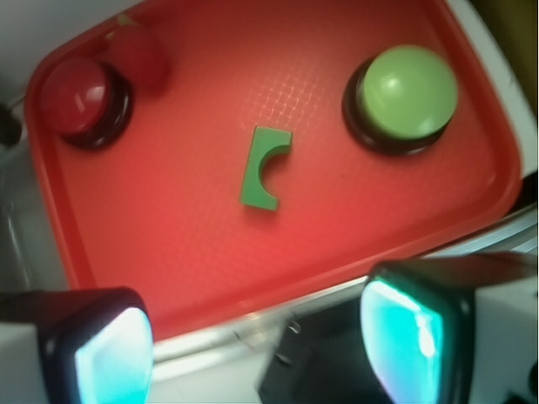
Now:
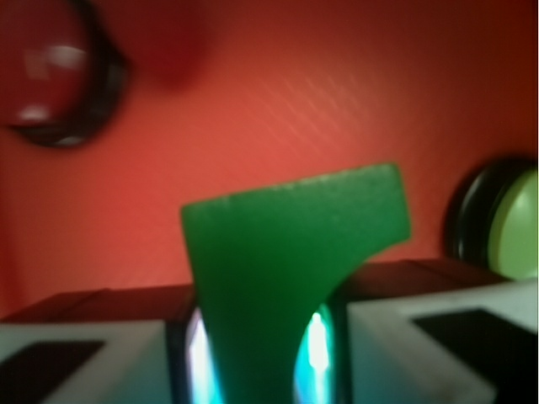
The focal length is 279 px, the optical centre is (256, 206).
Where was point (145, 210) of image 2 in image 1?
[168, 160]
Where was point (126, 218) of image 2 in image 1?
[158, 167]
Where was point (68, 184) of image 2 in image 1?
[122, 156]
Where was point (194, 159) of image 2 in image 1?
[191, 124]
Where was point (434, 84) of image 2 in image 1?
[319, 47]
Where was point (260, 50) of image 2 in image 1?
[216, 57]
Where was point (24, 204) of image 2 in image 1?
[96, 175]
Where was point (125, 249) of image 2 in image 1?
[160, 186]
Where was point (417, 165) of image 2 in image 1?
[321, 93]
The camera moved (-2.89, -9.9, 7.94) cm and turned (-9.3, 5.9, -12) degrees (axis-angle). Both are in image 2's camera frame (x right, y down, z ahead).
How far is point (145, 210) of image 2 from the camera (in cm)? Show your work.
Match in image 1: (168, 160)
Lens distortion: small
Without the rotation = (168, 160) rotated by (9.3, -5.9, 12) degrees = (148, 87)
Disparity in y = 87 - 210 = -123 px
Pixels from centre = 87 - 206 = -119 px
Depth = (focal length × move down - pixels from centre × move ahead) / disparity = (279 × (-9.9) - (-119) × 7.94) / (-123) = (-2762.1 - (-944.86)) / (-123) = -1817.24 / (-123) = 14.8 cm
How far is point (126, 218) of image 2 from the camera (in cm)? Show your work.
Match in image 1: (158, 167)
Lens distortion: small
Without the rotation = (158, 167) rotated by (9.3, -5.9, 12) degrees = (136, 92)
Disparity in y = 92 - 218 = -126 px
Pixels from centre = 92 - 206 = -114 px
Depth = (focal length × move down - pixels from centre × move ahead) / disparity = (279 × (-9.9) - (-114) × 7.94) / (-126) = (-2762.1 - (-905.16)) / (-126) = -1856.94 / (-126) = 14.7 cm
